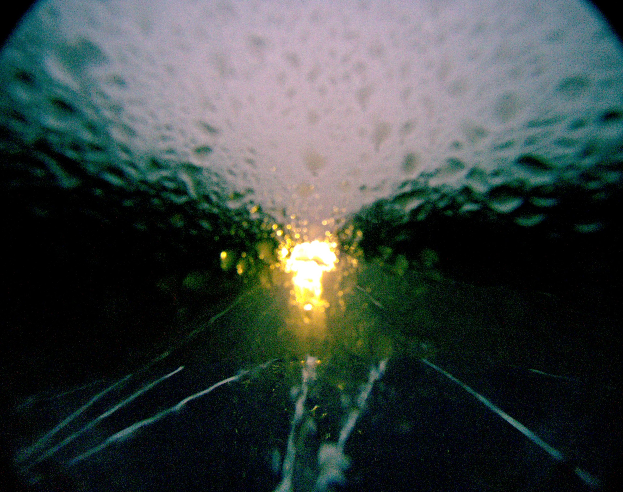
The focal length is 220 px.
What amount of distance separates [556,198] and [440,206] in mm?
9005

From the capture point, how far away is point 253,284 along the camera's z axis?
33.9 feet

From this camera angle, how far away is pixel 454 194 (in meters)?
17.8

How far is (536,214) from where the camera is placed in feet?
33.9

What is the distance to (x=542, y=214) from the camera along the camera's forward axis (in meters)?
10.2

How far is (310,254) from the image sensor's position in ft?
78.5

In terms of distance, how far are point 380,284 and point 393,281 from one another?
3.21 feet

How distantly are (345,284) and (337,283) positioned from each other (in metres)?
0.33

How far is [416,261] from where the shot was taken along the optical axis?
18.8 m

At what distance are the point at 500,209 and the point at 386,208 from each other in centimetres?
2977

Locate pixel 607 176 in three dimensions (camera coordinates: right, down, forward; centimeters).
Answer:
(1034, -252, 767)

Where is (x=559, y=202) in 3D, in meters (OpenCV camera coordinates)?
(10.87, -2.01, 9.65)

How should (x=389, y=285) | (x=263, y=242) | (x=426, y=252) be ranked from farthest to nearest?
1. (x=263, y=242)
2. (x=426, y=252)
3. (x=389, y=285)

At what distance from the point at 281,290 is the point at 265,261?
2291 centimetres

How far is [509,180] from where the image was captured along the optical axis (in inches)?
529

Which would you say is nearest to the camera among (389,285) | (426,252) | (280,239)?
(389,285)

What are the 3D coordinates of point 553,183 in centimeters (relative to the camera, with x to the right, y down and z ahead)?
(1129, -305, 1027)

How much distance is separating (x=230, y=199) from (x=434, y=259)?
146 ft

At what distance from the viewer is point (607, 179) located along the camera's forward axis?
25.1 feet

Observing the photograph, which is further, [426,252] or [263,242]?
[263,242]

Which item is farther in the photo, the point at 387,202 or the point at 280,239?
the point at 280,239

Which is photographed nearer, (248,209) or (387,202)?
(387,202)

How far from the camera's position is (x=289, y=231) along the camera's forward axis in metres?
69.4
